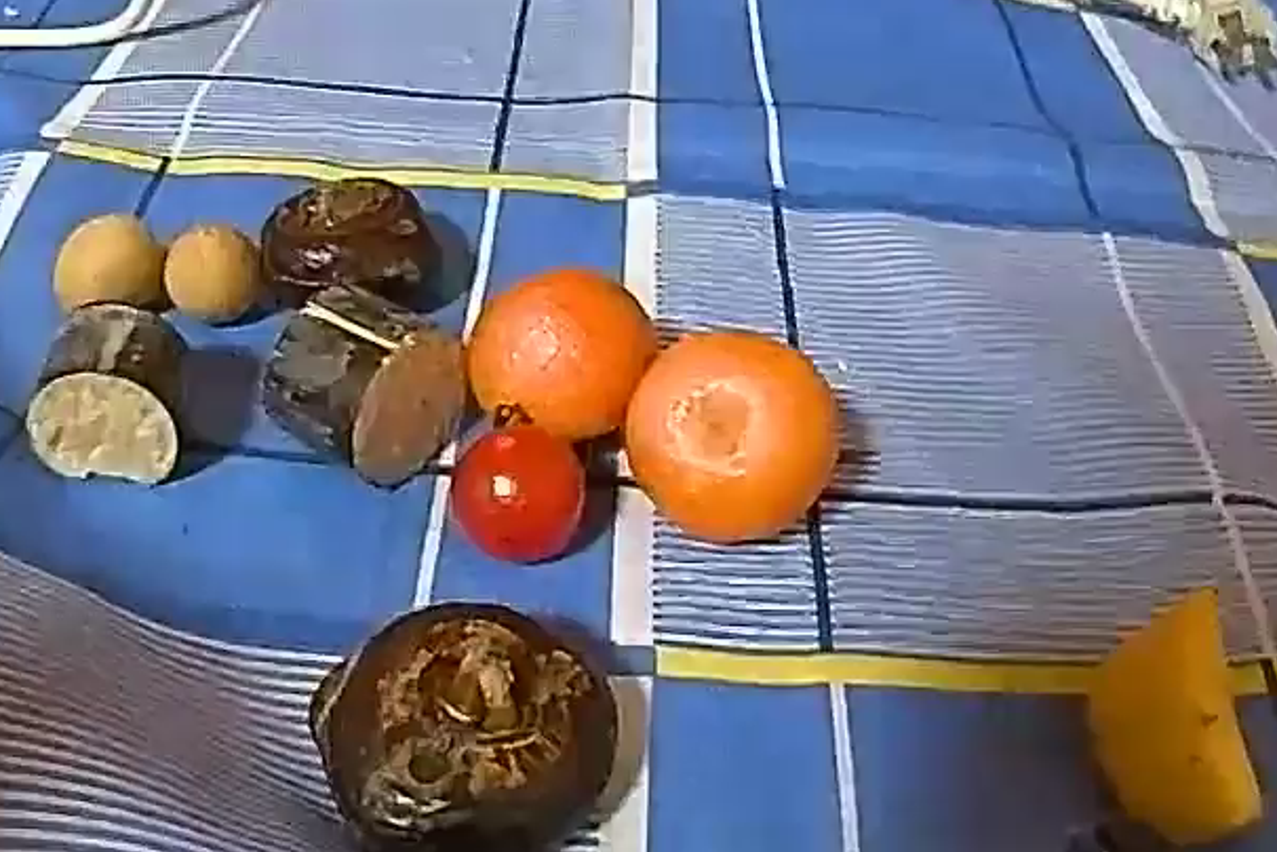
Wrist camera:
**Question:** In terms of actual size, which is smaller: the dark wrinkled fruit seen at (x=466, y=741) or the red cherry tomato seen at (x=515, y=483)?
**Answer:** The red cherry tomato.

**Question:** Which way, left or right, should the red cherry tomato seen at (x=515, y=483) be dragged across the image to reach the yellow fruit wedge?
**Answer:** Right.

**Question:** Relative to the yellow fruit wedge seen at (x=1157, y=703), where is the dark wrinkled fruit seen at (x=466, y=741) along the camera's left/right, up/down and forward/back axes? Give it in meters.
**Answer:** Left: 0.120 m, down: 0.001 m and back: 0.006 m.

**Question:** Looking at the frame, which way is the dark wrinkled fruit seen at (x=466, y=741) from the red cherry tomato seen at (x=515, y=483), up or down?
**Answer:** Down.

